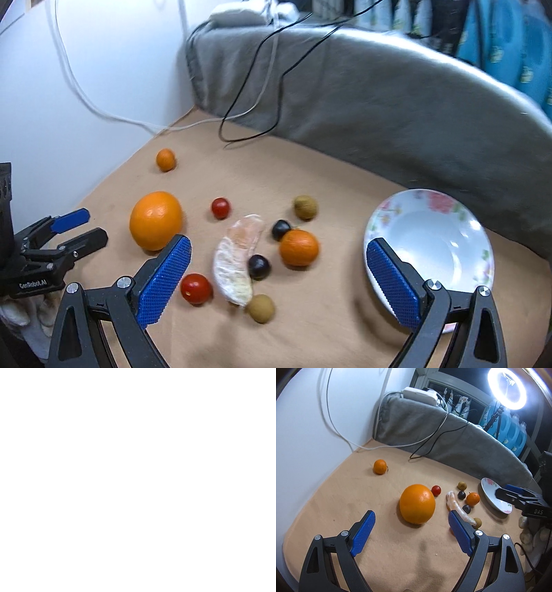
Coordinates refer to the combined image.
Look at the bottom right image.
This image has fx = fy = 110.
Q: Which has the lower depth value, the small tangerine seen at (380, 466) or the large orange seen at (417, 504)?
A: The large orange
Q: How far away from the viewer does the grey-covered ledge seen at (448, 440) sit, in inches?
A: 13.2 in
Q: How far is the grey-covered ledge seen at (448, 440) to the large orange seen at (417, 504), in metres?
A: 0.278 m
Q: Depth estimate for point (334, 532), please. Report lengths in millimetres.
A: 125 mm
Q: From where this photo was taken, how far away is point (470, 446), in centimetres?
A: 32.7 cm
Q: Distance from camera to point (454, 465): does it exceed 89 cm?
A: No
